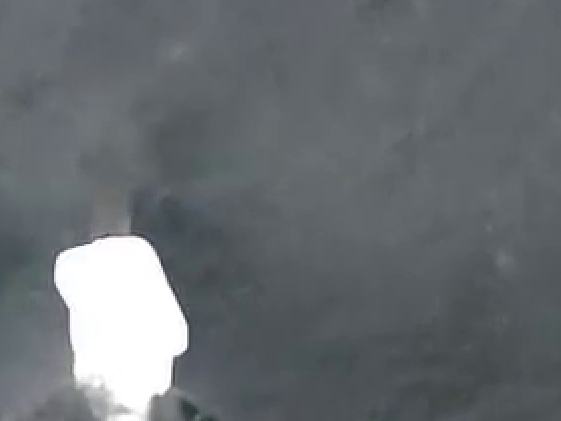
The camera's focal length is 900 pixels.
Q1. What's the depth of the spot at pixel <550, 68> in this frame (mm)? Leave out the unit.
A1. 142

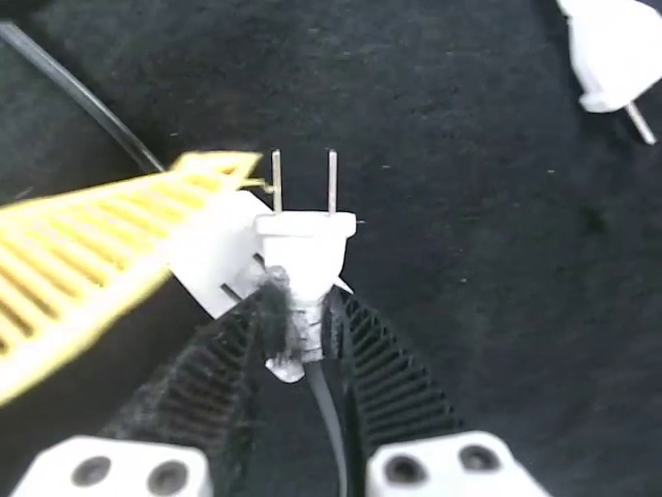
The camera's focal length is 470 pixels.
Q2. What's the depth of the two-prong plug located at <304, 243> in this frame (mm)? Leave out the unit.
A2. 115

